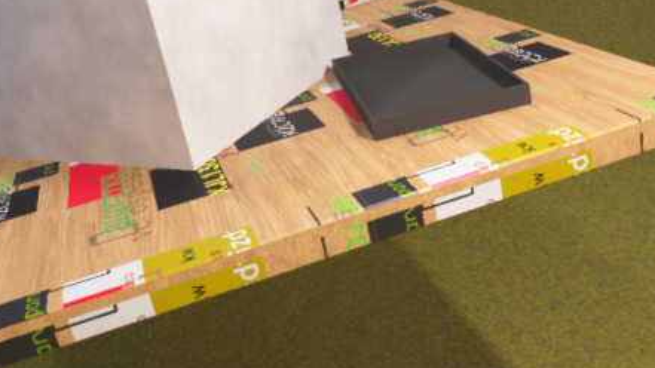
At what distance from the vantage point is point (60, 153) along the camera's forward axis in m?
0.751

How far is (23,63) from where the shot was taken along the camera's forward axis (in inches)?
28.16

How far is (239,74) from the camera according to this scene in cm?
71.4

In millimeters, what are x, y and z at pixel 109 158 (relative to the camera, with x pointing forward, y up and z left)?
(718, 25, 206)

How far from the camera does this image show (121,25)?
0.631 meters

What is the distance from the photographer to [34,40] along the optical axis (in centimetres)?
69.2

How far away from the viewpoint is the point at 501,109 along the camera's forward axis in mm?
654

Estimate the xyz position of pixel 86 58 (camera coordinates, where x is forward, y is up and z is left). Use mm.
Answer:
(669, 112, 214)

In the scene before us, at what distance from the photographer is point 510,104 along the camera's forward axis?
654 mm

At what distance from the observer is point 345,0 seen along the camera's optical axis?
1132mm

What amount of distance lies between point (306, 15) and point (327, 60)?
6.4 centimetres

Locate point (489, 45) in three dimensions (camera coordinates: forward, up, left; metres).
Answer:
(0.833, 0.154, -0.180)

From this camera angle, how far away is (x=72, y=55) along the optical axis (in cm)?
67.7
